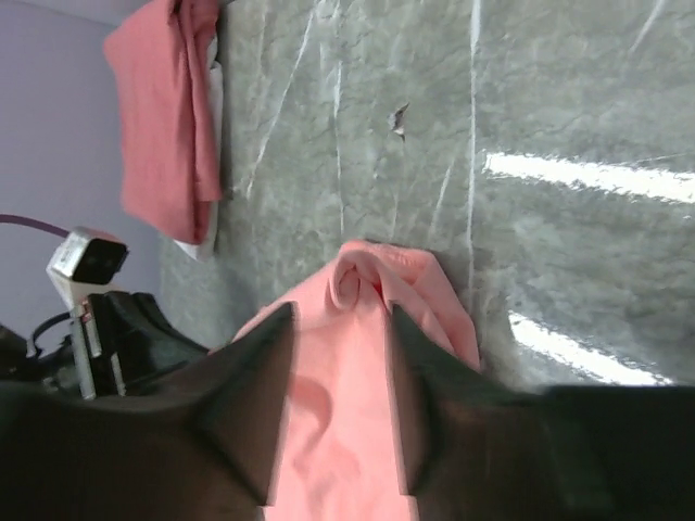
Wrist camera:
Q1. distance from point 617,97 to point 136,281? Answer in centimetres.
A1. Straight line: 71.0 cm.

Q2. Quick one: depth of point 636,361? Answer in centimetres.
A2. Roughly 14.2 cm from the viewpoint.

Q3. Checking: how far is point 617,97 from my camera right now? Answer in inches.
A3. Somewhere near 5.4 in.

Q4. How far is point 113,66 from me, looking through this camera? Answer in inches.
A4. Its depth is about 18.9 in.

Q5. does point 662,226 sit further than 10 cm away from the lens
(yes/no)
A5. Yes.

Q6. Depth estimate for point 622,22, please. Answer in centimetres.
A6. Roughly 13.4 cm.

